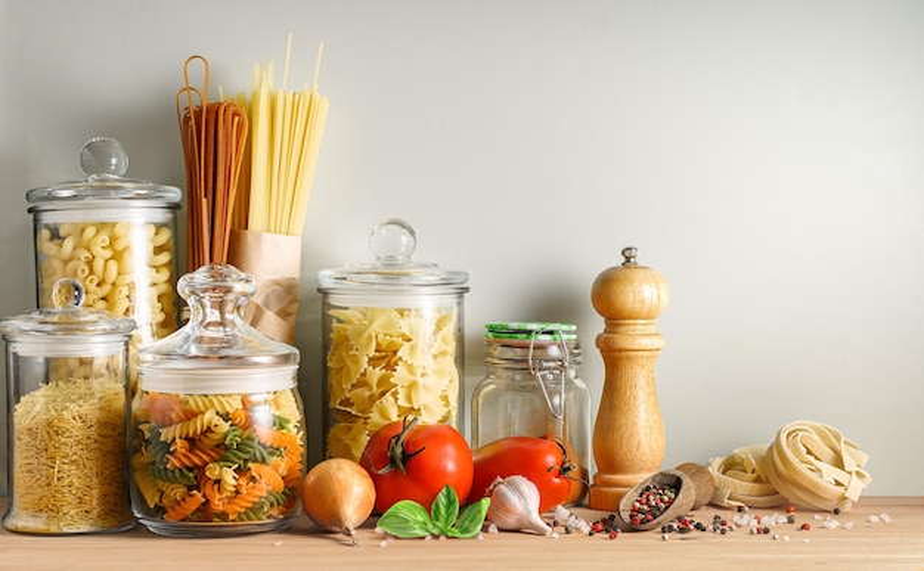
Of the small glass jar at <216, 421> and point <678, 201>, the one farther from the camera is point <678, 201>.
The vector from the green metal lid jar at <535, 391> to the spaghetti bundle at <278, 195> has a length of 203 mm.
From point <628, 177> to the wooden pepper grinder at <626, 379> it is 149 mm.
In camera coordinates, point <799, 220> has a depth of 1157 mm.
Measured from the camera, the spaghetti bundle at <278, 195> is 1101 mm away.
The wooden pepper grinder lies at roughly 1078 mm from the camera.
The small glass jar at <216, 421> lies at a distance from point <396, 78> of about 292 mm.
